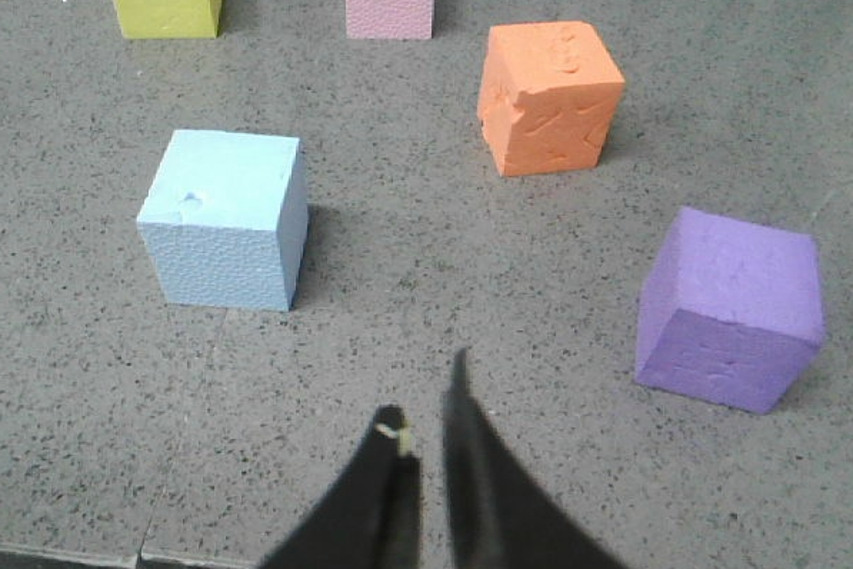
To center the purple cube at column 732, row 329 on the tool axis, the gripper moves 12.2 cm right and 5.4 cm down.
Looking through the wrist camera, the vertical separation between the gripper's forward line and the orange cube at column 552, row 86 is 2.7 cm up.
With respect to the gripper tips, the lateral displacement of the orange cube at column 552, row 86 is 6.6 cm right.
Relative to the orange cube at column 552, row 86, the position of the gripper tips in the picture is lower.
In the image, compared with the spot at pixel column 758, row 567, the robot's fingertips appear higher.
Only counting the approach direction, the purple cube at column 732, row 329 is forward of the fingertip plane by 15.8 cm.
